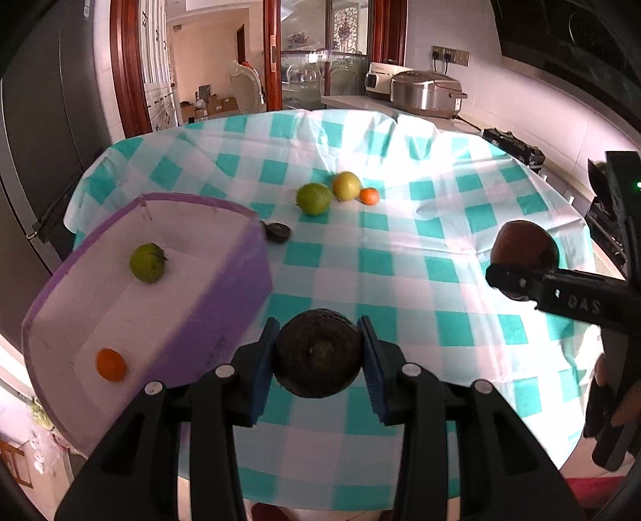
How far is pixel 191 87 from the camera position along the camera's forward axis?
367.5 centimetres

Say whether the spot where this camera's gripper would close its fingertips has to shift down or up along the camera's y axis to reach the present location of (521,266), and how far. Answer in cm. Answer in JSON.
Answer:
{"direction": "up", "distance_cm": 3.3}

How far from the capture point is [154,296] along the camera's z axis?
1.037ft

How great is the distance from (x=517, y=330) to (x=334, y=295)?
0.294m

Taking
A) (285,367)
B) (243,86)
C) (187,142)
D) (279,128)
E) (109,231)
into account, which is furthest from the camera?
(243,86)

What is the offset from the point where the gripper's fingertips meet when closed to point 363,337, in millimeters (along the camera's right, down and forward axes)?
(19, -3, -27)

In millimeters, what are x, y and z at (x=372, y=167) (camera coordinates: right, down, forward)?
(119, -217, 519)

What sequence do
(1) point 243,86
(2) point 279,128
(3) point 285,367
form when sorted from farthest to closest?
1. (1) point 243,86
2. (2) point 279,128
3. (3) point 285,367

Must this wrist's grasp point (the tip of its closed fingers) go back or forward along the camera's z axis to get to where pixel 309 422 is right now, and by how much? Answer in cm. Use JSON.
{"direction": "forward", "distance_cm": 8.3}

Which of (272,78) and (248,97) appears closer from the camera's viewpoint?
(272,78)

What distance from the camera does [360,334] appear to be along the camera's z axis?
0.344 feet

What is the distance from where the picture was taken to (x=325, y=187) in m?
0.438

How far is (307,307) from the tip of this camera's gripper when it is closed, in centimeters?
18.8

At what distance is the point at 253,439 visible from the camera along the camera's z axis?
0.197 metres

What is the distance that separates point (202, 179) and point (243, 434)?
1.498 feet

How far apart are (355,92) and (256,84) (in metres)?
0.889

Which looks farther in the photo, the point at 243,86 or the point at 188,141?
the point at 243,86

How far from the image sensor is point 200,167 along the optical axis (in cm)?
44.3

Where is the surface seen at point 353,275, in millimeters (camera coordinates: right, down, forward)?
(48, 18, 356)

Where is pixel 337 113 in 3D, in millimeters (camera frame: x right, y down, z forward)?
(38, -327, 466)

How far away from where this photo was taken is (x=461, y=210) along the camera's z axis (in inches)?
16.36

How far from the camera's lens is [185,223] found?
0.335m

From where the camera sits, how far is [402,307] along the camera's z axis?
317mm

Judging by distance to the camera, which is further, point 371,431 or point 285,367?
point 371,431

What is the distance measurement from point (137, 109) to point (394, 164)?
1.192 meters

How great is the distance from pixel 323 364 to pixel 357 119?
52.5 centimetres

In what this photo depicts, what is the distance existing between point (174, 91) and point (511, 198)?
490.4 cm
